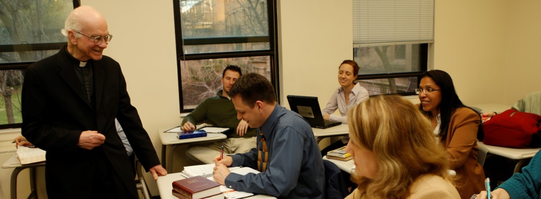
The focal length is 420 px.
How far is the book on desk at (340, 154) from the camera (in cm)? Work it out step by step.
Endpoints: (325, 155), (352, 158)
Actual size: about 17.4 cm
Apparent size = sqrt((352 - 325)^2 + (158 - 155)^2) = 27 px
Depth = focal length * actual size / apparent size = 420 * 17.4 / 27 = 270.7 cm
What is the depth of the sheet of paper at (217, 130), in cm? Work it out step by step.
Endpoints: (201, 129), (227, 130)
Actual size: about 24.4 cm
Apparent size = sqrt((227 - 201)^2 + (130 - 129)^2) = 26 px
Depth = focal length * actual size / apparent size = 420 * 24.4 / 26 = 394.2 cm
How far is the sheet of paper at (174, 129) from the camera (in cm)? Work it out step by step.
Endpoints: (164, 132), (181, 128)
Actual size: about 15.8 cm
Apparent size = sqrt((181 - 164)^2 + (132 - 128)^2) = 17 px
Depth = focal length * actual size / apparent size = 420 * 15.8 / 17 = 390.4 cm
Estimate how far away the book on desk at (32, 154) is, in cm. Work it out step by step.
Endpoints: (16, 154), (45, 154)
Actual size: about 20.7 cm
Apparent size = 45 - 16 = 29 px
Depth = focal length * actual size / apparent size = 420 * 20.7 / 29 = 299.8 cm
